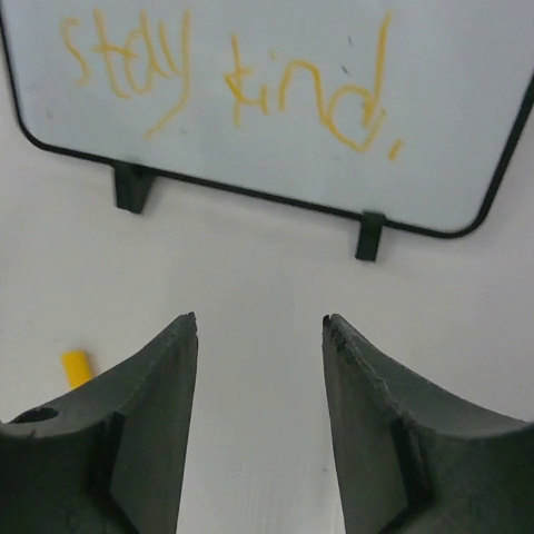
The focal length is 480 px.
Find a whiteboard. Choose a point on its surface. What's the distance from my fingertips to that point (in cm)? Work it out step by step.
Where the fingertips would meet: pixel (259, 323), depth ≈ 15.0 cm
Whiteboard: pixel (340, 106), depth ≈ 25.4 cm
Forward = object depth - fingertip depth = 25.4 - 15.0 = 10.4 cm
Right of the fingertips ≈ 4.2 cm
Down from the fingertips ≈ -10.3 cm
Total distance = √(forward² + right² + down²) = √(10.4² + 4.2² + (-10.3)²) = 15.2 cm
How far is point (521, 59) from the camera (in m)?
0.220
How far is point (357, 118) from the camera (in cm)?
25.4
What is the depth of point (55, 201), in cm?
32.8
